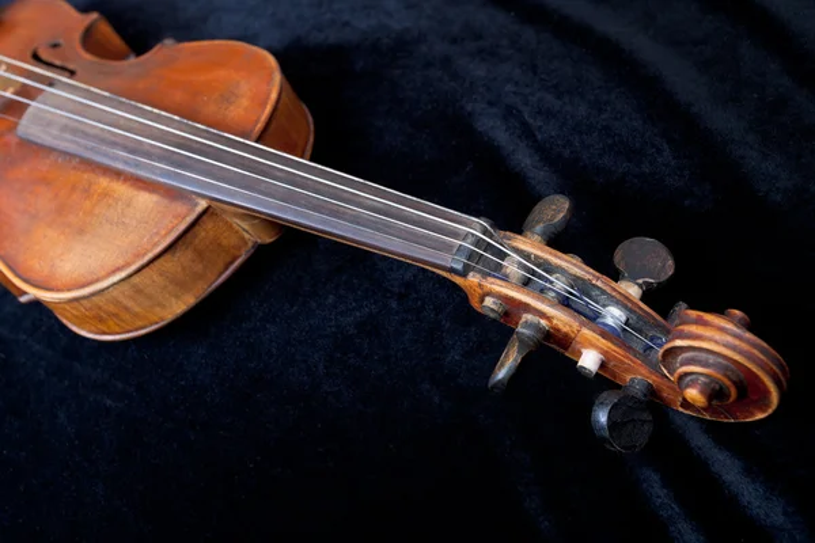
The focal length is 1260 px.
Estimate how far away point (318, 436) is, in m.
0.563
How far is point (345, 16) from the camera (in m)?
0.679
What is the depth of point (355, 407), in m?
0.565
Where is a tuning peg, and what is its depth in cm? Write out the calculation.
Pixel: (518, 350)
Opposite edges: (491, 390), (539, 319)
Span in pixels = sqrt((539 - 491)**2 + (390 - 319)**2) = 86 px
Real span ~ 3.1 cm
Depth = focal length * real span / span in pixels = 1260 * 3.1 / 86 = 45.4 cm
